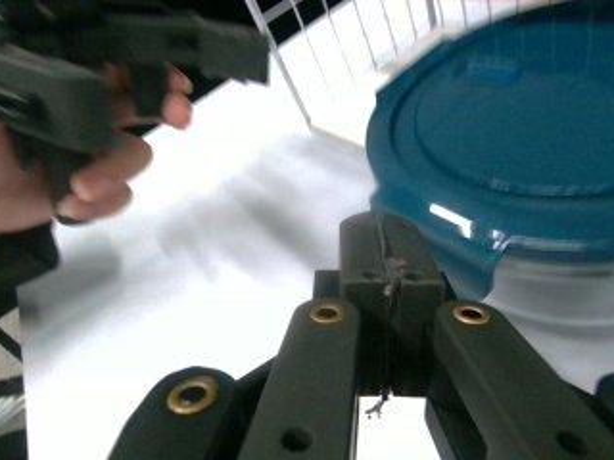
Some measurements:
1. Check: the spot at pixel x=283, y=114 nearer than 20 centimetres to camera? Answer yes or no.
No
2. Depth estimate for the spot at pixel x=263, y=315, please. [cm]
I'd say 23.6 centimetres.
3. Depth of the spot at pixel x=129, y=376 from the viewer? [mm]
Maybe 246 millimetres.
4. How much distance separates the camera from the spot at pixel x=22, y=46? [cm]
About 16.5 centimetres from the camera.
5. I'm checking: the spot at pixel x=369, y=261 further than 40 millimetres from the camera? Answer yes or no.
Yes
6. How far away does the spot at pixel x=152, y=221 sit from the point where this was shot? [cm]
35.4 centimetres from the camera.
